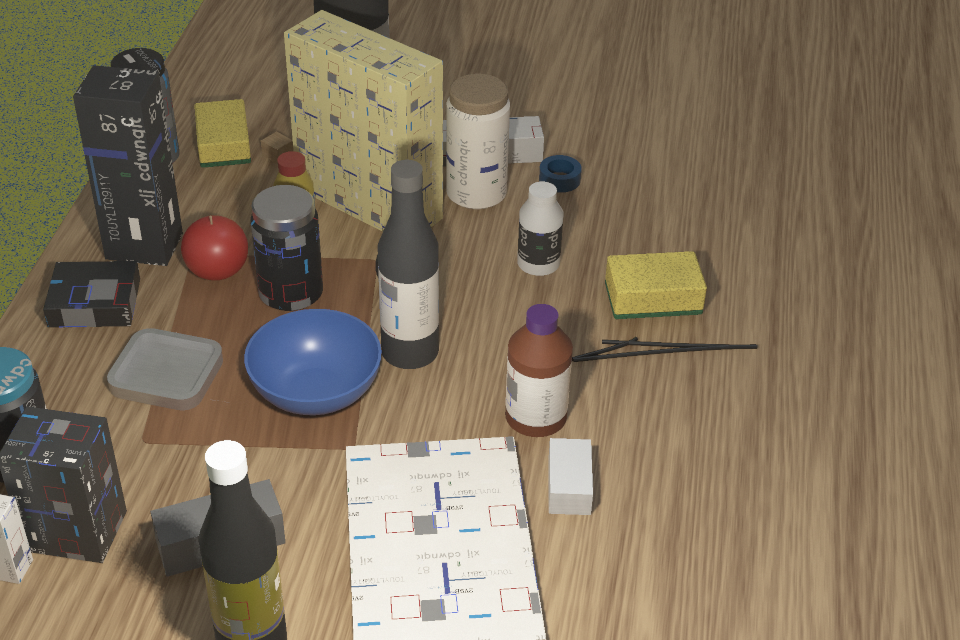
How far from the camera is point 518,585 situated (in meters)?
1.263

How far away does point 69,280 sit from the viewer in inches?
60.90

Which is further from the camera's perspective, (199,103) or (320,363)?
(199,103)

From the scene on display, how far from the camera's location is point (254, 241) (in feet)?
4.948

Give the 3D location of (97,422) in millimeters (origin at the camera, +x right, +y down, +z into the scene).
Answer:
(-331, 89, 1256)

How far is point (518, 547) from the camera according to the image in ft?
4.248

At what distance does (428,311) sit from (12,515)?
0.442 meters

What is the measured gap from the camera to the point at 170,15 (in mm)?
3289

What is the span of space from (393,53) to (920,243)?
2.097ft

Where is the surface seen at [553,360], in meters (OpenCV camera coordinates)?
(0.069, 0.038, 1.364)

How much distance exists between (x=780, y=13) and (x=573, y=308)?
714 millimetres

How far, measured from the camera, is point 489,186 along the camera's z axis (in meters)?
1.671

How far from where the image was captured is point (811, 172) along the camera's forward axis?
5.788 ft

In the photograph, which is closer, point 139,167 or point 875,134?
point 139,167

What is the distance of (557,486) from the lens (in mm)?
1339

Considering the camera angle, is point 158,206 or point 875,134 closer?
point 158,206

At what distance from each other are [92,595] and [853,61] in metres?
1.235
